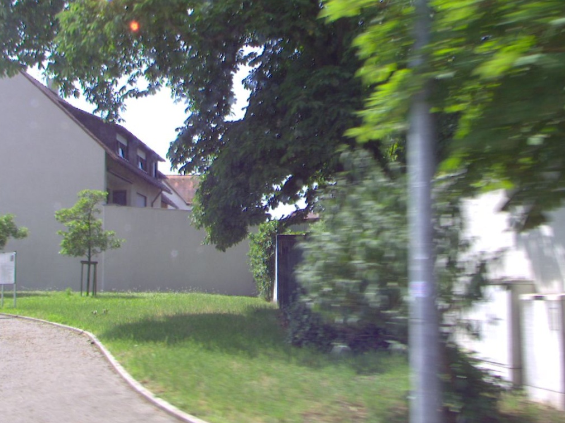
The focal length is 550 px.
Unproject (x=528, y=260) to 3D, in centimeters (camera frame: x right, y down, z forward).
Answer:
(260, 51, 591)

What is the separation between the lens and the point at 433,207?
330 cm

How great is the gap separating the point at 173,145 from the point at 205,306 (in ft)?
14.4

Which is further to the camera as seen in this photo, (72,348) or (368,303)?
(72,348)

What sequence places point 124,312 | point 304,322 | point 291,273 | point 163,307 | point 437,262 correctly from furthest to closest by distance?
point 163,307 > point 124,312 > point 291,273 > point 304,322 > point 437,262

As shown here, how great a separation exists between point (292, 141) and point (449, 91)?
683 centimetres

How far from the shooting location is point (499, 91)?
3.43 metres

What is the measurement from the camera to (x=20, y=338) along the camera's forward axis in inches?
398

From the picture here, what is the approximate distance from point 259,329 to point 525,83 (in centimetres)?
790

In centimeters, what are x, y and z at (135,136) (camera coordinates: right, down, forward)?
(-838, -408, 3121)

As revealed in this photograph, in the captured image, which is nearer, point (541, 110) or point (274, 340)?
point (541, 110)

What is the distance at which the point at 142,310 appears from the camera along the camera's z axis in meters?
12.9

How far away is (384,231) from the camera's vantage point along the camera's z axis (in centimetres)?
420

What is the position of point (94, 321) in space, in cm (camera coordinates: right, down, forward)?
(-401, 224, 1132)

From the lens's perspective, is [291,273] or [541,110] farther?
[291,273]

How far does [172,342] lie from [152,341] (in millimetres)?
408

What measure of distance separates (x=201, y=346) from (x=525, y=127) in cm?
551

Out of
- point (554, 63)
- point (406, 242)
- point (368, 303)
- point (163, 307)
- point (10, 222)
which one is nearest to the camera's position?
point (554, 63)

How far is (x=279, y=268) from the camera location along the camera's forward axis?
16.1 meters

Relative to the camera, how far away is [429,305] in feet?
10.6

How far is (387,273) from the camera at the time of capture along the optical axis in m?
4.16

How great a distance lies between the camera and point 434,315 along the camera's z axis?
3.24 m

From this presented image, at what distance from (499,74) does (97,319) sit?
1050cm
